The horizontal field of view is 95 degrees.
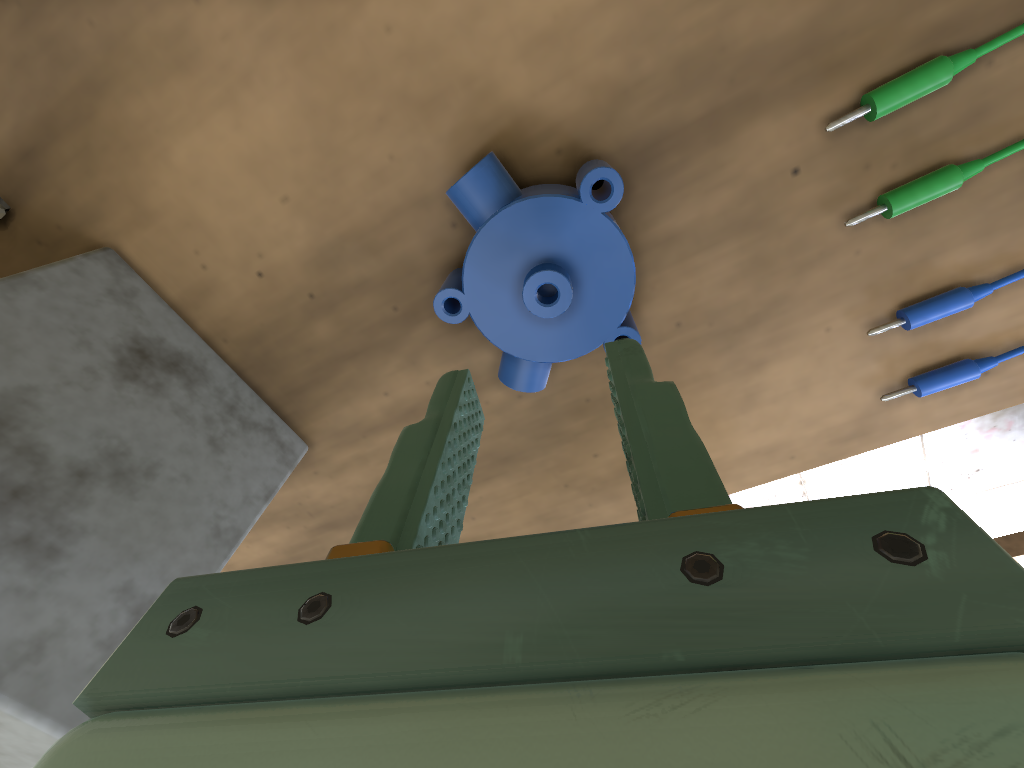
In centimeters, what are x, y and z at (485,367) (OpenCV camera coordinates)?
(-1.7, -1.0, 30.0)

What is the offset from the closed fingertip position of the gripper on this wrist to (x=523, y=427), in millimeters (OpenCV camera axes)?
(-2, 30, 169)

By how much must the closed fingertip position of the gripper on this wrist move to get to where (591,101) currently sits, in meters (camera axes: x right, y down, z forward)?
(0.028, -0.134, 0.072)

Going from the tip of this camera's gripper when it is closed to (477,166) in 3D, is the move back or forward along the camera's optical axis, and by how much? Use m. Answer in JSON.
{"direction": "forward", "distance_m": 0.060}

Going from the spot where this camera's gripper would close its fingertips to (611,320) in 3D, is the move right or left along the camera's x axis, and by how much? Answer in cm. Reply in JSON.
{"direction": "right", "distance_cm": 4.1}

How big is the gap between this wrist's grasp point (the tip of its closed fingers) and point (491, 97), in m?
0.157

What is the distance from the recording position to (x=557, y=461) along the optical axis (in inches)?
13.14

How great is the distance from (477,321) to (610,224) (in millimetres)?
81

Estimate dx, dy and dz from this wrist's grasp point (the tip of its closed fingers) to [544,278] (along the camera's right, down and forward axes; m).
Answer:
(0.006, -0.048, 0.067)

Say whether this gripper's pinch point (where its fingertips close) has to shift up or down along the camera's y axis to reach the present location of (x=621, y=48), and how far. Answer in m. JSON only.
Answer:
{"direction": "up", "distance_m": 0.151}

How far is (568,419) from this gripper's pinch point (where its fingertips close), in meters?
0.167

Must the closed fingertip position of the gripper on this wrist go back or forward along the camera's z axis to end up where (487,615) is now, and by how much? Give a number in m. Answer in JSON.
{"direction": "back", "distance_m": 0.096}

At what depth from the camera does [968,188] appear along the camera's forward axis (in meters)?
0.232

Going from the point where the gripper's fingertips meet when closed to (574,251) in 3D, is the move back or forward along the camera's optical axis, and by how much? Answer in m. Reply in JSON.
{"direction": "forward", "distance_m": 0.072}

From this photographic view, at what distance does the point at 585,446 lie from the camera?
0.326 m

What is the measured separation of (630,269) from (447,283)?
0.093 meters

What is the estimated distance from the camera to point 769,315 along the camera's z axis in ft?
0.887

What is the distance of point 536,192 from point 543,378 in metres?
0.099

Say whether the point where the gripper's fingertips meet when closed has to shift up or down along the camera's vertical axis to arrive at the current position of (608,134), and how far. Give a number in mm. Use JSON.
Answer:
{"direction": "up", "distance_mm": 121}

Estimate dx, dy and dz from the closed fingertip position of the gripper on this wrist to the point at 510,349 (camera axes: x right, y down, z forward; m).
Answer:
(-0.010, -0.018, 0.100)
